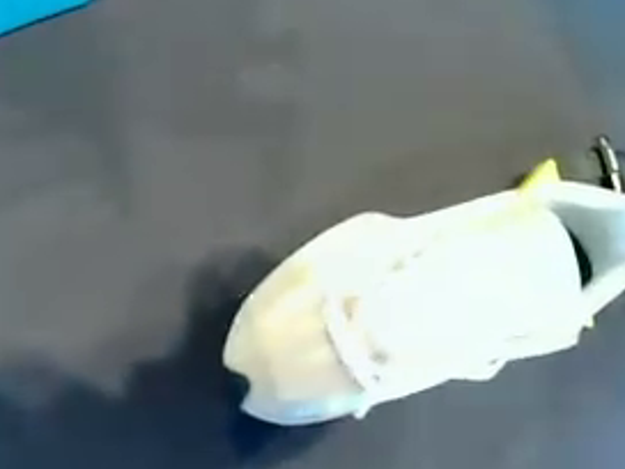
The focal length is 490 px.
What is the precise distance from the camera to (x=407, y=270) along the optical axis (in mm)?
242

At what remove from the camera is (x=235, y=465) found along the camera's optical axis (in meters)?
0.286

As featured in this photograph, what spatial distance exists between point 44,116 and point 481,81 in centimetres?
33.3

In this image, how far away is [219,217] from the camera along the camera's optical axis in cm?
30.9

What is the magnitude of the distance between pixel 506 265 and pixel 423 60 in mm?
200

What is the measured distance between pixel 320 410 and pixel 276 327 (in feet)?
0.162

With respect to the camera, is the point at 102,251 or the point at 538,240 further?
the point at 102,251

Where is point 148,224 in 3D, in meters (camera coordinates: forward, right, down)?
(0.298, -0.103, -0.008)

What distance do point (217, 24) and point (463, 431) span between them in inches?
13.52

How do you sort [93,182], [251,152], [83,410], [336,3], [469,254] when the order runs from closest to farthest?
[469,254]
[83,410]
[93,182]
[251,152]
[336,3]

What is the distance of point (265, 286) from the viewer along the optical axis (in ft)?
0.894

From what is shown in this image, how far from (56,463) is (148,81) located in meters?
0.268

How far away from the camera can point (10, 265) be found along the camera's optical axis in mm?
273

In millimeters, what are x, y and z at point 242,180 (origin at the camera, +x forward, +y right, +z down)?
(317, -45, -36)

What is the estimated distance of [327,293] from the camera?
0.817 feet

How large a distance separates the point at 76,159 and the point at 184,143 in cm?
7.3

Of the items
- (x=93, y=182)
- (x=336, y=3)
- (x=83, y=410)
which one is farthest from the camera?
(x=336, y=3)

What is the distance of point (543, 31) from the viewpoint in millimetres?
410

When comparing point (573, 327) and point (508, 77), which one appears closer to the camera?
point (573, 327)

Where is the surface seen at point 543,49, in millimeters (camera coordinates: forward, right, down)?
(405, 225, -184)

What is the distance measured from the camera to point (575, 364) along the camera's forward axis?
14.18 inches

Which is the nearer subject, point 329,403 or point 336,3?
point 329,403

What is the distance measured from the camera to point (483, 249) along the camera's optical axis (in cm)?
23.8
